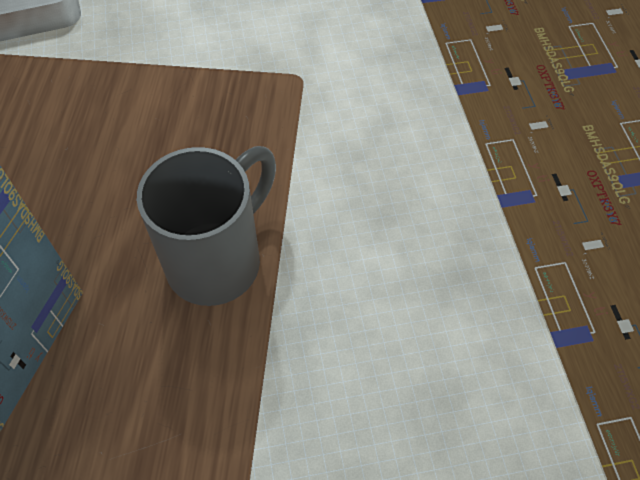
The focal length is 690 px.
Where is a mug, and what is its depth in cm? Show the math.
Pixel: (200, 207)
Endpoints: (206, 148), (206, 305)
Size in pixels = 305 − 148 = 157 px
True size ≈ 10.9 cm
Distance = focal length × true size ÷ size in pixels = 690 × 10.9 ÷ 157 = 47.9 cm
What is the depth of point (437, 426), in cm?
43.8
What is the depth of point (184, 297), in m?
0.478
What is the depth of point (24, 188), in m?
0.530
